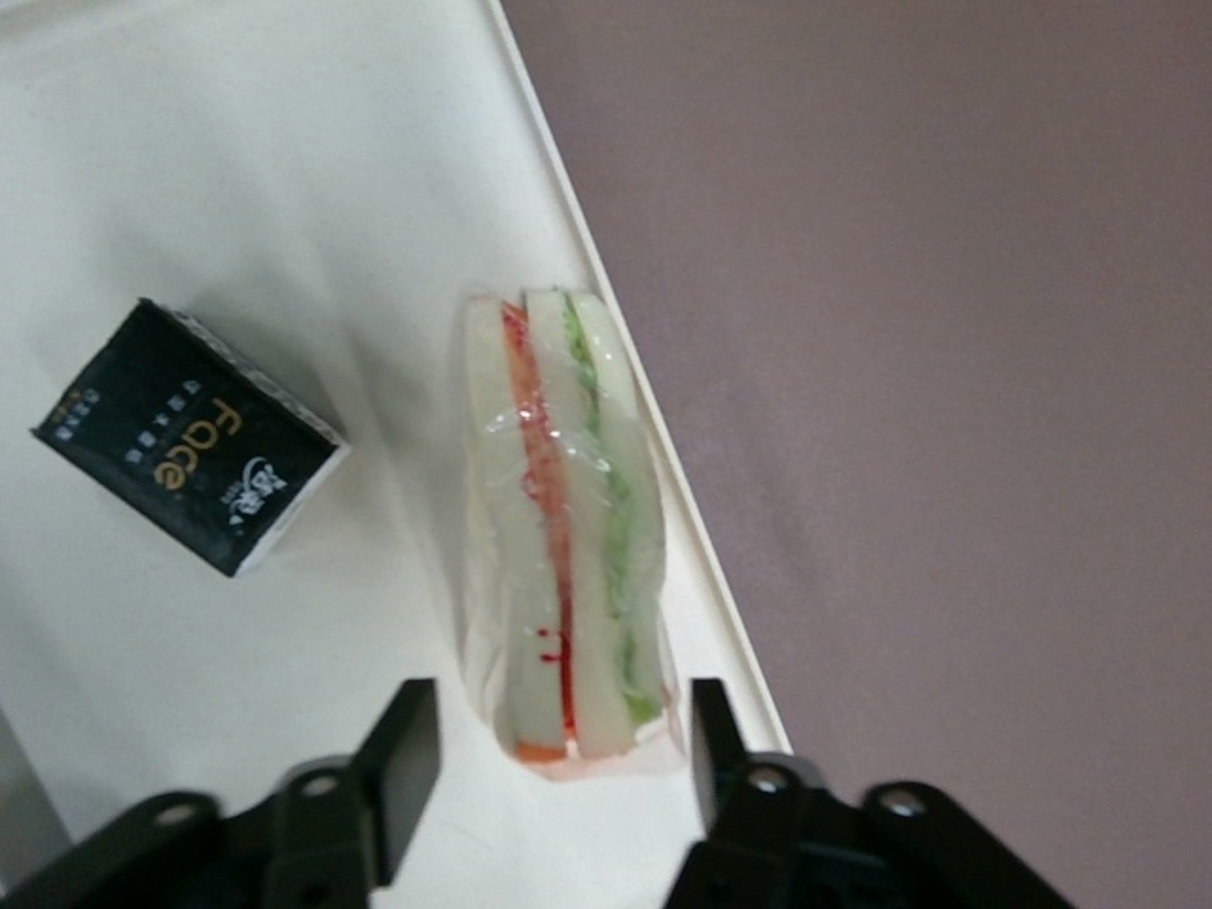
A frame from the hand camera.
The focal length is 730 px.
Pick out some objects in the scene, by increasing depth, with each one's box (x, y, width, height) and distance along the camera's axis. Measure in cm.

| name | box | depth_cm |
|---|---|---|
| wrapped sandwich | [466, 292, 202, 471] | 18.5 |
| black tissue pack | [32, 299, 316, 277] | 21.9 |
| white tray | [0, 0, 786, 909] | 24.4 |

